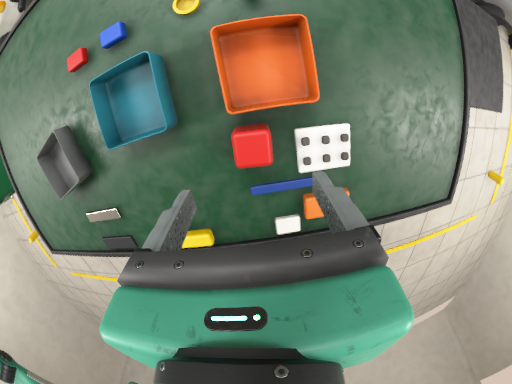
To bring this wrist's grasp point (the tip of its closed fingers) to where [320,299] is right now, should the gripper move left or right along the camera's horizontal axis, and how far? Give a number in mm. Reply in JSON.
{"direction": "right", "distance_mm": 23}

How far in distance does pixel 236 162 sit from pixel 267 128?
0.217ft

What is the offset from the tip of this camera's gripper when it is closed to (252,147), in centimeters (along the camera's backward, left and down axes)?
(-10.9, 0.1, -6.1)

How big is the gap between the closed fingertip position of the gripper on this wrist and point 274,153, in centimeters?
18.6

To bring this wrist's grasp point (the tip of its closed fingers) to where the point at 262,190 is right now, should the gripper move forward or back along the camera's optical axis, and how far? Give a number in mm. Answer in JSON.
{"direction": "forward", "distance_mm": 196}

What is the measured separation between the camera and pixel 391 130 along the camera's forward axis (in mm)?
309

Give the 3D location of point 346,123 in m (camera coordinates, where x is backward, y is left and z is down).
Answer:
(-0.303, -0.154, -0.117)

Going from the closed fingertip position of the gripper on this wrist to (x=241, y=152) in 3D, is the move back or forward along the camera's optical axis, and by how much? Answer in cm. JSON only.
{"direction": "forward", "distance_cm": 11.2}

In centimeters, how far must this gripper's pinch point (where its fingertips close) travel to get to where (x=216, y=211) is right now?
24.4

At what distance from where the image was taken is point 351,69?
26.1 centimetres

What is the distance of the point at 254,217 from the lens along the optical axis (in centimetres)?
40.1

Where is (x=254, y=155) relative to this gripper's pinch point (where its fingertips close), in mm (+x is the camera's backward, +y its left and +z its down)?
(-114, -1, -51)

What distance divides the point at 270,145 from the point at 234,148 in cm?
5.1

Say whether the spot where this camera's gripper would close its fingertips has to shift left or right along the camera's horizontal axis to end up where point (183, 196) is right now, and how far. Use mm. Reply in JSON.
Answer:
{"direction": "left", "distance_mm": 55}

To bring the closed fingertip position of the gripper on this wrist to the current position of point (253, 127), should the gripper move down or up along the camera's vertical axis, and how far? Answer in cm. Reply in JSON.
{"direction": "up", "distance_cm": 9.3}

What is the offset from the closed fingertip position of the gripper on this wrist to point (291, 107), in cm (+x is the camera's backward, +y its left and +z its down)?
(-13.2, -6.0, -13.4)

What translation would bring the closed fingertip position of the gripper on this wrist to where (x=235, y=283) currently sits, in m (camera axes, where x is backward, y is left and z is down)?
(0.102, 0.003, 0.032)

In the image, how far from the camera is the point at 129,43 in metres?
0.23

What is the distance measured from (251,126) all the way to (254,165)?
61 millimetres

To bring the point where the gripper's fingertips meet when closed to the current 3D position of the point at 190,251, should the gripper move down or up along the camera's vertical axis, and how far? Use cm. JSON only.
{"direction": "down", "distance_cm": 2.6}
